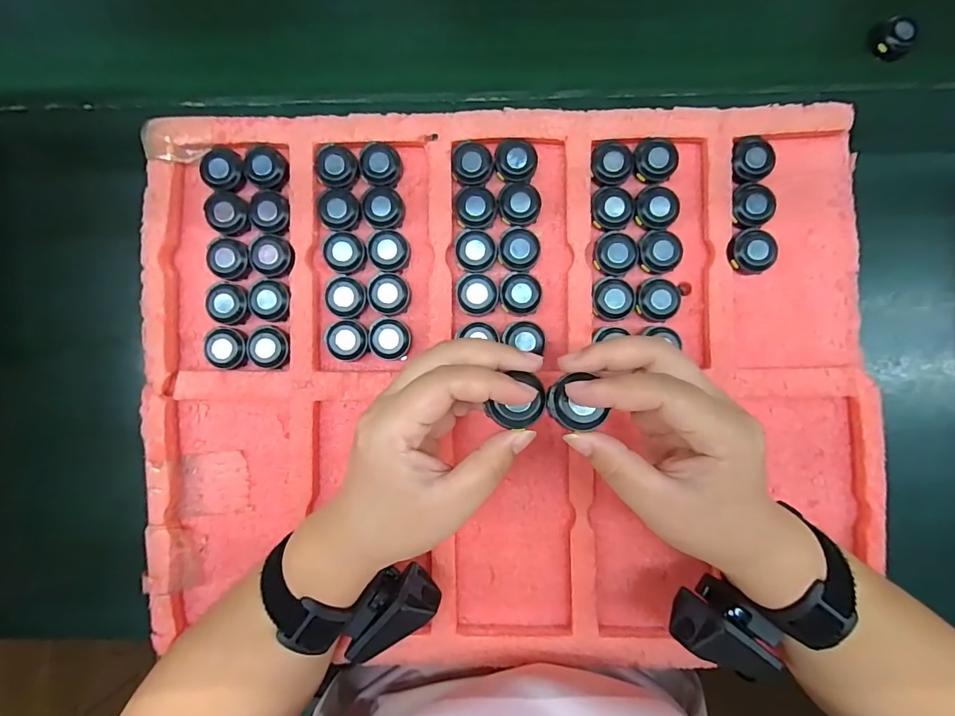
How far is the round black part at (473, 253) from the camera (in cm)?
31.3
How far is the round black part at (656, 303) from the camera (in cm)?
31.2
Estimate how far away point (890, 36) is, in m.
0.328
